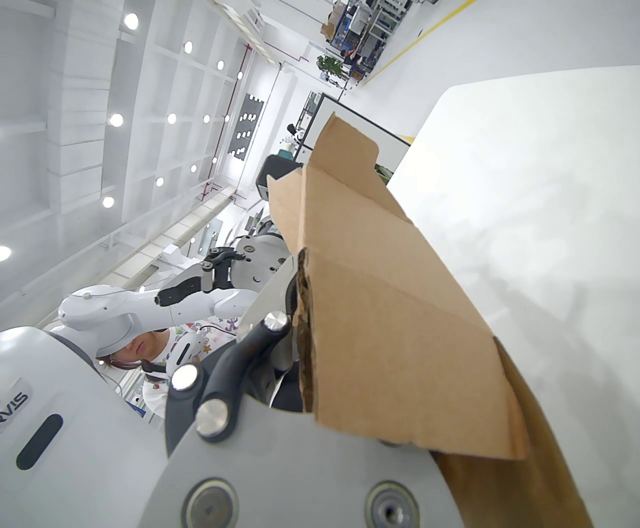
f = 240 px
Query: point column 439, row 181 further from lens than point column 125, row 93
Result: No
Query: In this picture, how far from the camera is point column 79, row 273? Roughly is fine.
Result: Roughly 4.2 metres
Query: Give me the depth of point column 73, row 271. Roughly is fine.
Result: Roughly 4.0 metres
